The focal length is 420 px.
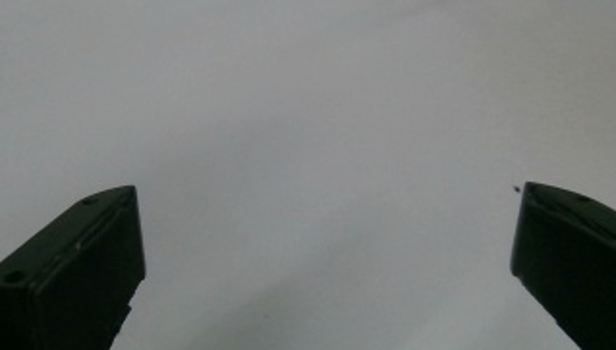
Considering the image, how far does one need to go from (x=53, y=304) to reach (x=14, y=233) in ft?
0.397

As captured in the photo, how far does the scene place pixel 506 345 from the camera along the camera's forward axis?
0.497 ft

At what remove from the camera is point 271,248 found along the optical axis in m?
0.164

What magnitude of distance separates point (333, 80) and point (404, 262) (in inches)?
4.36

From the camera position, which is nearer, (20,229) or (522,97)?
(20,229)

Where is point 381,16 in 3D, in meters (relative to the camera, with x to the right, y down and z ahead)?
(0.048, -0.104, 0.279)

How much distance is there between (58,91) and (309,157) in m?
0.131

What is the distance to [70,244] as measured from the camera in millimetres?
68

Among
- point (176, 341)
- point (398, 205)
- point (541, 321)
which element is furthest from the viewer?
point (398, 205)

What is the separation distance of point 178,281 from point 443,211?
0.114 metres

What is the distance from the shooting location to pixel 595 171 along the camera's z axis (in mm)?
211

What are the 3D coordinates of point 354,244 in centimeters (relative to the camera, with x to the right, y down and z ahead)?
(1.8, 2.8, 17.0)

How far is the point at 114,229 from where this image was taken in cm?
8.0

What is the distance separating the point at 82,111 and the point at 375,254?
0.503ft

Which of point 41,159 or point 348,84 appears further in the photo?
point 348,84

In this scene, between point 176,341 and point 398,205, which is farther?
point 398,205

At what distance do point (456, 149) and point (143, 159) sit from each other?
149mm

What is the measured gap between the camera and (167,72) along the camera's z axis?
22.2 cm

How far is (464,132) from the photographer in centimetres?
21.8

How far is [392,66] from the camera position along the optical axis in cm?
24.5

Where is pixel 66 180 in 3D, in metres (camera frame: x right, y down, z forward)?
(-0.103, 0.002, 0.173)

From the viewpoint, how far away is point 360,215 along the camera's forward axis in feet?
0.587

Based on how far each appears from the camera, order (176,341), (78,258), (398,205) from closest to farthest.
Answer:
1. (78,258)
2. (176,341)
3. (398,205)
